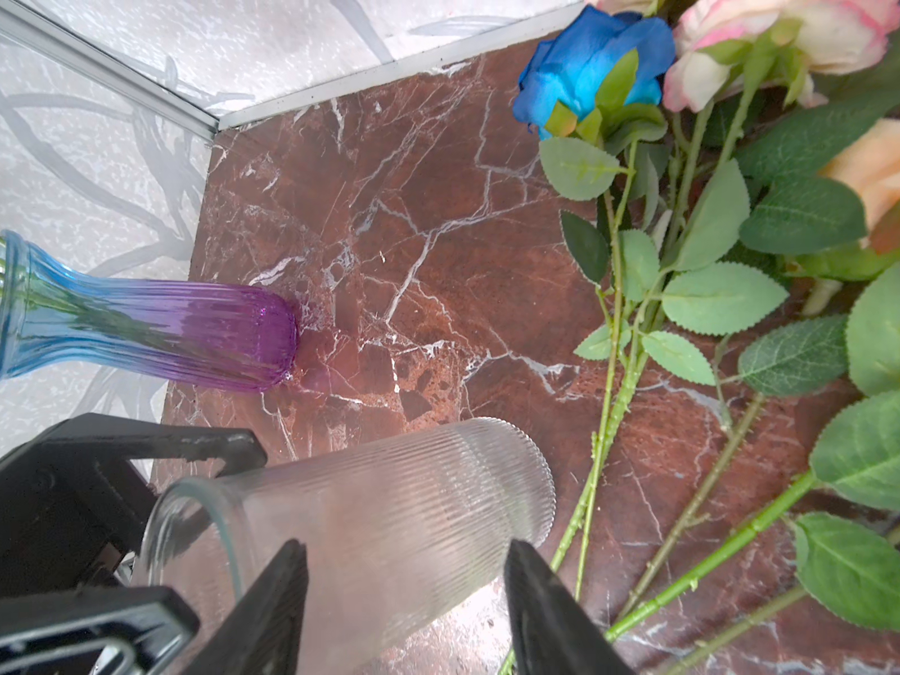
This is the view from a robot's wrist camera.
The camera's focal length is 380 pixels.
sideways offset of the thin green flower stem seen at <762, 521> from fingertips (cm; use signs: + is right): 16.3
